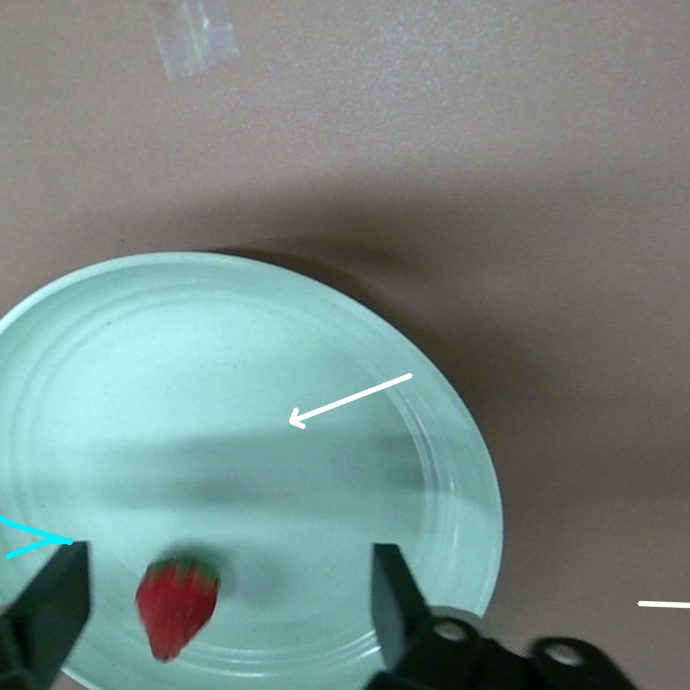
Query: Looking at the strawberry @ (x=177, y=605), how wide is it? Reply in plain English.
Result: The real-world width of the strawberry @ (x=177, y=605) is close to 3.0 cm.
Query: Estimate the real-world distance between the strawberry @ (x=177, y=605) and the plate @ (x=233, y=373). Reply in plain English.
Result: The straight-line distance between the strawberry @ (x=177, y=605) and the plate @ (x=233, y=373) is 9.4 cm.
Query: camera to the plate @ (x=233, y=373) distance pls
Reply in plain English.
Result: The z-distance from the camera to the plate @ (x=233, y=373) is 19.4 cm.
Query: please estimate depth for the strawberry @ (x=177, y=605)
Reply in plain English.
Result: The estimated depth of the strawberry @ (x=177, y=605) from the camera is 21.1 cm.
